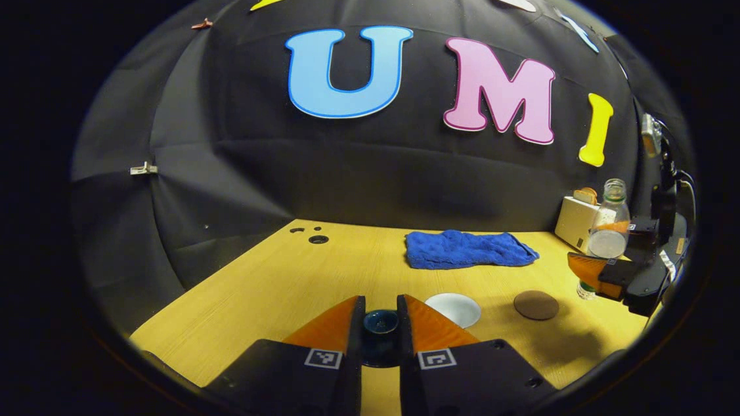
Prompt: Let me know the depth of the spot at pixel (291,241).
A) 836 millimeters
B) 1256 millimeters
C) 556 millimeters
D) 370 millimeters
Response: C) 556 millimeters

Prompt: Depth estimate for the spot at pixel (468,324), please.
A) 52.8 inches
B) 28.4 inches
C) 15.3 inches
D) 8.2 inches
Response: D) 8.2 inches

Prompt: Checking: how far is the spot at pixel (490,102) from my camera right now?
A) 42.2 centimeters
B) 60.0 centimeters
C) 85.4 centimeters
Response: A) 42.2 centimeters

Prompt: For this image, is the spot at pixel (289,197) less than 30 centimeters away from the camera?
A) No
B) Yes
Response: A) No

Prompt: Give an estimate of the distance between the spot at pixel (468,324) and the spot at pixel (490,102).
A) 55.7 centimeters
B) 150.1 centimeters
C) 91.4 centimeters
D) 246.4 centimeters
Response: A) 55.7 centimeters

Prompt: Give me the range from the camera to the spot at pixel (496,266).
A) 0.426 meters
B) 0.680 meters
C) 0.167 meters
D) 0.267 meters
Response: A) 0.426 meters

